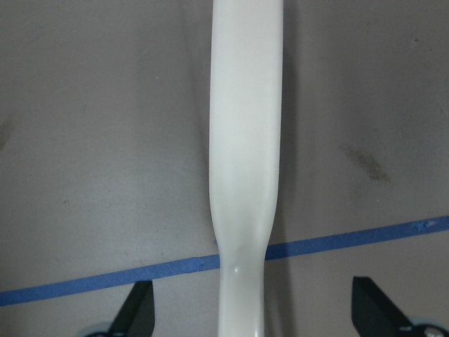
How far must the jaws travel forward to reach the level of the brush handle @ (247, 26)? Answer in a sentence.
The forward offset of the brush handle @ (247, 26) from the gripper's fingertips along the tool axis is 29 millimeters.
